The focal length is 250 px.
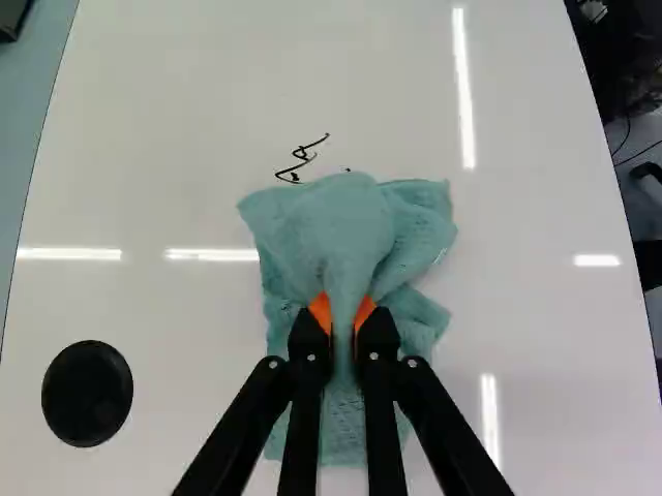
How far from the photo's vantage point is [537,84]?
25.8cm

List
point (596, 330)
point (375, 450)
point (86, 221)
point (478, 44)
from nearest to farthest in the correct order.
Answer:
point (375, 450), point (596, 330), point (86, 221), point (478, 44)

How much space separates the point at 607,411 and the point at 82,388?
0.458 meters

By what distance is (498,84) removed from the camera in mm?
259

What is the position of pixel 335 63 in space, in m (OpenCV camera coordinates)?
(-0.005, -0.212, 0.266)

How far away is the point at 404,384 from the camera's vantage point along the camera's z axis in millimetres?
115

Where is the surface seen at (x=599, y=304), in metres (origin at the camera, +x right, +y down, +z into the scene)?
(0.235, 0.042, 0.218)

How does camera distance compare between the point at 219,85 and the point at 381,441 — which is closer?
the point at 381,441

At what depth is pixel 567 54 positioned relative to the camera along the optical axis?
0.869ft

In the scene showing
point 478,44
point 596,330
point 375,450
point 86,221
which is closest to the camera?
point 375,450

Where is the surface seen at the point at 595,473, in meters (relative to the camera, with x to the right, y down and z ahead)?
(0.213, 0.180, 0.193)

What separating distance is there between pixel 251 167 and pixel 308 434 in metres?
0.233

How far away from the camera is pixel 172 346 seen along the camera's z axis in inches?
8.58

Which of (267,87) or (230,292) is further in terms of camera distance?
(267,87)

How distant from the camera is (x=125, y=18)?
0.283 metres

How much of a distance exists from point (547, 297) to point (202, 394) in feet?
1.038

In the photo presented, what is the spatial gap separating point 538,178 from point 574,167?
0.134 feet

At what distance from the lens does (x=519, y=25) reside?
273 millimetres

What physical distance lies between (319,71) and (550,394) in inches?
15.00

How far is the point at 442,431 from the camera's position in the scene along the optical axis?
93mm

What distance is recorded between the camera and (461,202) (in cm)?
23.7

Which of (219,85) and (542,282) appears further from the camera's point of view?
(219,85)

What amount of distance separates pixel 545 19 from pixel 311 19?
0.274 metres
